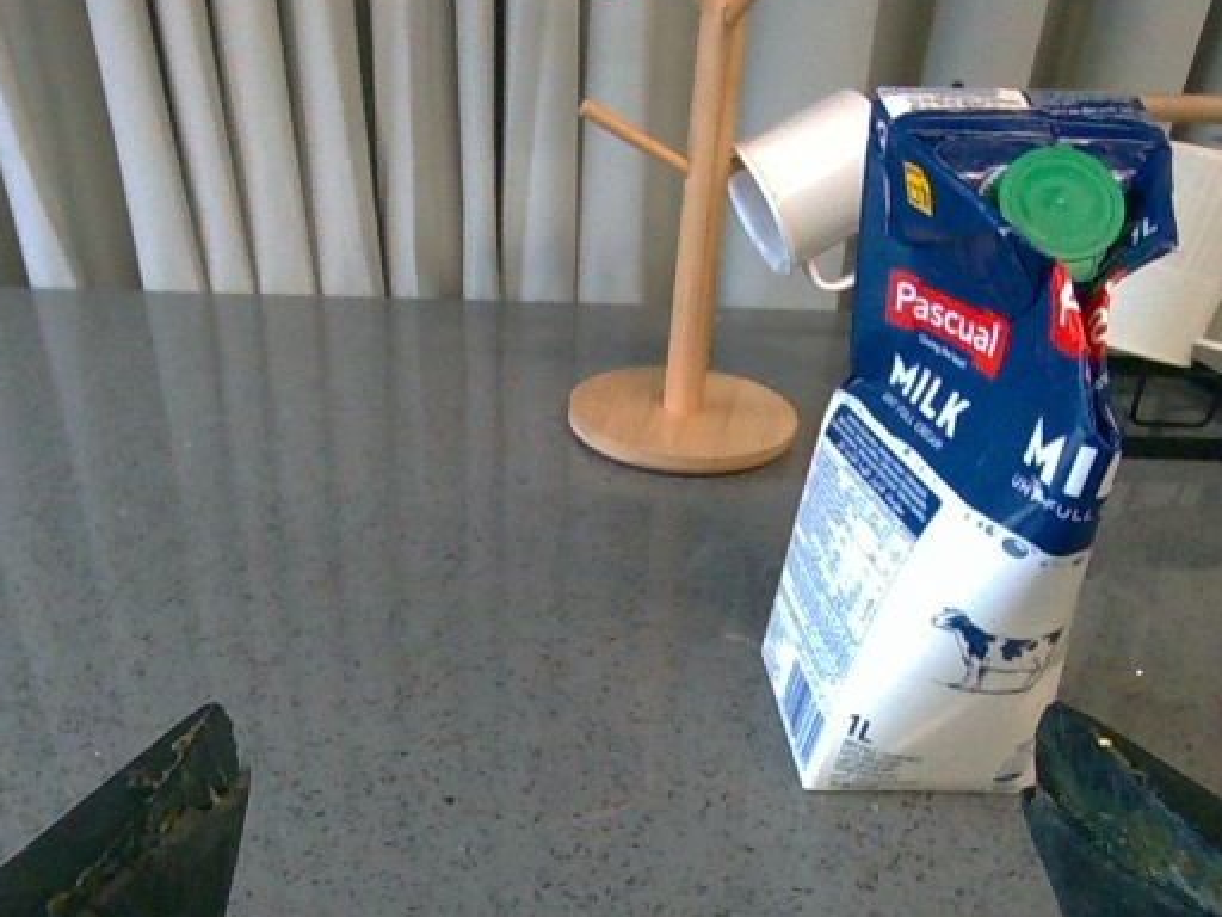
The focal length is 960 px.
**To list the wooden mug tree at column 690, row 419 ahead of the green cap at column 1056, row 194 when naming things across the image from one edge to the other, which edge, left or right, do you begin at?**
left

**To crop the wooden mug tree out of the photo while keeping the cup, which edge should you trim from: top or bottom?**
bottom

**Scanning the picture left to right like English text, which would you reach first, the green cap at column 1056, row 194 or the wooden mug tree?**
the wooden mug tree

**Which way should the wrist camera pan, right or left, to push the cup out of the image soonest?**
left

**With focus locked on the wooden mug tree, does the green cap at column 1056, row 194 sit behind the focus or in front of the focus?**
in front of the focus

